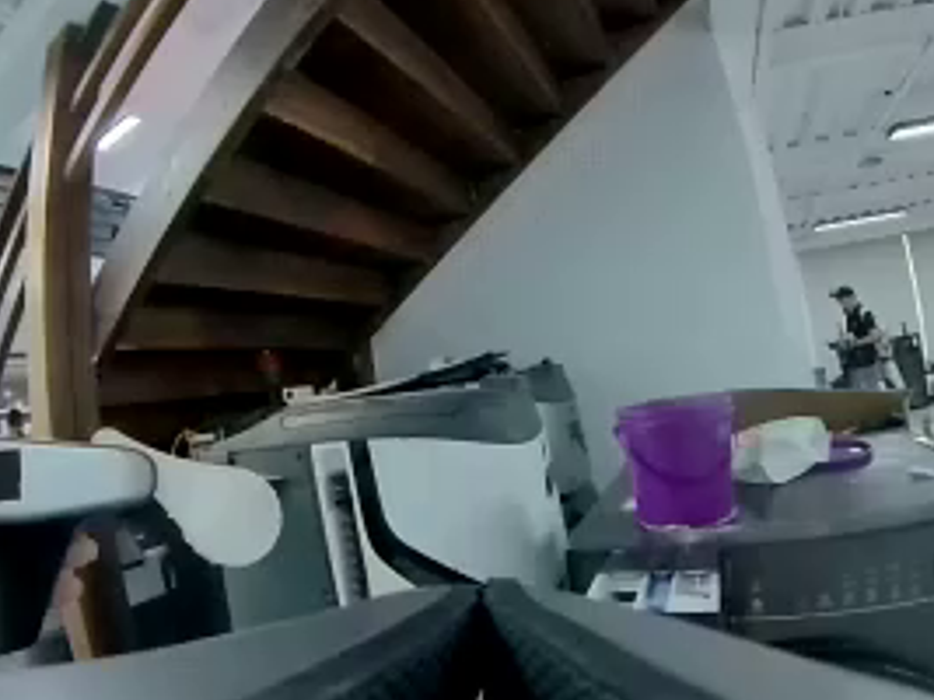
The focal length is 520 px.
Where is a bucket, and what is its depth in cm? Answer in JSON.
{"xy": [676, 446], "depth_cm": 66.2}
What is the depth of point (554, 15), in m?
1.645
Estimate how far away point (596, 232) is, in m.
2.081
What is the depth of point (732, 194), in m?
1.930
